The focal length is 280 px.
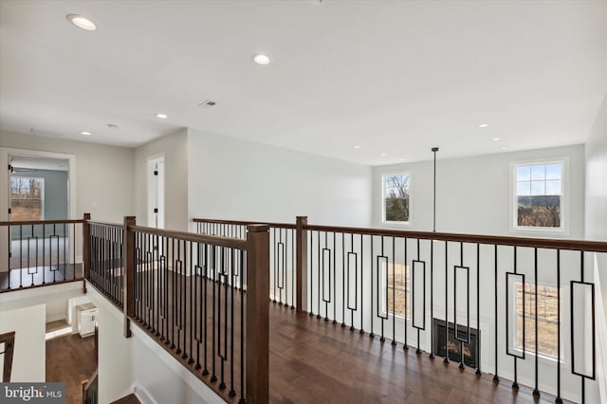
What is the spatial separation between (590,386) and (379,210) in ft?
18.4

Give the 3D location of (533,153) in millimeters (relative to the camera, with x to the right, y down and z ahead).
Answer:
(5009, -1064, 6191)

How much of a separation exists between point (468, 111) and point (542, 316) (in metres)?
5.25

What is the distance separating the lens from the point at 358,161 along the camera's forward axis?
8125mm

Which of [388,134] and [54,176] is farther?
[54,176]

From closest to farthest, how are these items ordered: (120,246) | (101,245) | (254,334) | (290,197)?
(254,334), (120,246), (101,245), (290,197)

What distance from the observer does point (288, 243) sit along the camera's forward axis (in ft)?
20.3

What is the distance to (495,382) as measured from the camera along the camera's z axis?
1973 mm

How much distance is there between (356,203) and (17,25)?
7.43m

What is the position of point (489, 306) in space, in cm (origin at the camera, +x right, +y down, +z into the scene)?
(423, 238, 645)

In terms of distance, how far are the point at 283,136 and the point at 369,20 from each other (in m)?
3.38

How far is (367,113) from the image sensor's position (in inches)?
154

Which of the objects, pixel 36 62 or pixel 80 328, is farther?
pixel 80 328

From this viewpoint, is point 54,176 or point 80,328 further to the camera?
point 54,176

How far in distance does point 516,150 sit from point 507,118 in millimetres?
2890

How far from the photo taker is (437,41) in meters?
2.17

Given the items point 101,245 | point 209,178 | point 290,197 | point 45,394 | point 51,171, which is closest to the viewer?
point 45,394

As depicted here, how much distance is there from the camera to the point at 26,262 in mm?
6094

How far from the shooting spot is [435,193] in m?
7.61

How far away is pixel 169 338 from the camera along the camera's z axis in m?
2.54

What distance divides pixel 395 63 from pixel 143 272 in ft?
10.5

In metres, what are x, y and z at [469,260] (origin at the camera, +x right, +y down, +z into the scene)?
(4.00, 1.40, 6.84)

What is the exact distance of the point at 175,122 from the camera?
439 cm
